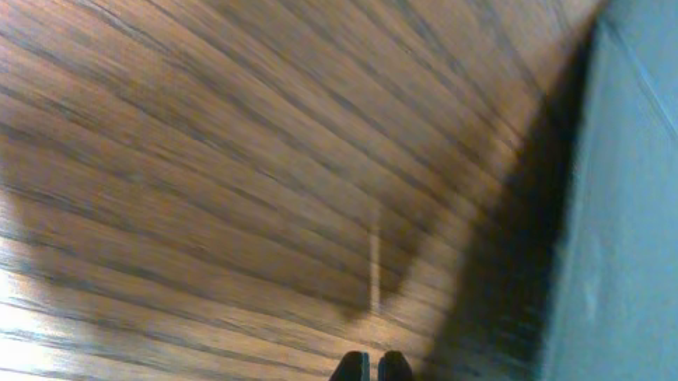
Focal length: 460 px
From the camera, how far is point column 383, row 327? A rough figure will do. Tell me briefly.
=> The depth is 112 mm.
From the camera, how far is point column 259, row 130? A rough figure will do. Tell me briefly.
=> The depth is 78 mm.
From the camera, how far is point column 257, row 192? A rough figure will do. Tell me briefly.
=> The depth is 82 mm.
From the camera, how far is point column 229, row 31? A rough figure will do. Tell me briefly.
=> The depth is 70 mm.
From the camera, how far is point column 391, row 338? A rough figure will do. Tell me briefly.
=> The depth is 115 mm.
From the camera, how far is point column 601, row 83? A rough figure will do. Tell me briefly.
=> The depth is 102 mm.
